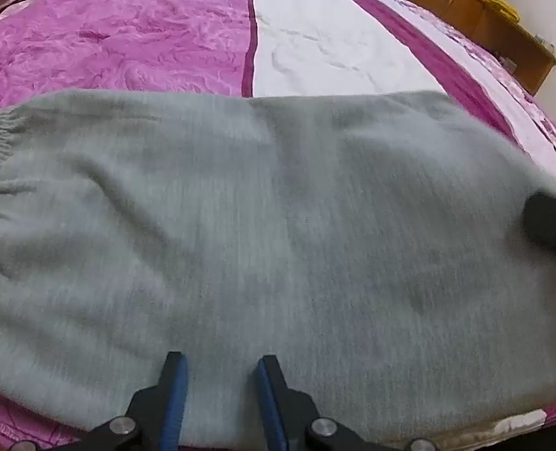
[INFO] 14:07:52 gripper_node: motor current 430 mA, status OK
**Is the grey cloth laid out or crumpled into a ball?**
It is laid out mostly flat, with some wrinkles.

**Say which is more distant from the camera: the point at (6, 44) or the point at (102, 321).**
point at (6, 44)

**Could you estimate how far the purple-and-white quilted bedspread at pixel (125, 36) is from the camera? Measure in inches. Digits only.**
11.4

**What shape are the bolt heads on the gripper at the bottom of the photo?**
Round

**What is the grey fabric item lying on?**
A purple and white bedspread

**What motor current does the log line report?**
430 mA

